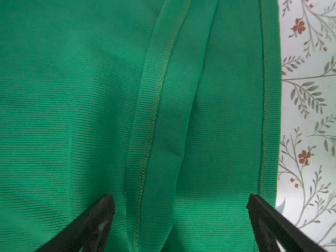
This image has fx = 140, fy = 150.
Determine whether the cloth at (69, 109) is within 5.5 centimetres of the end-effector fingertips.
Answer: No.
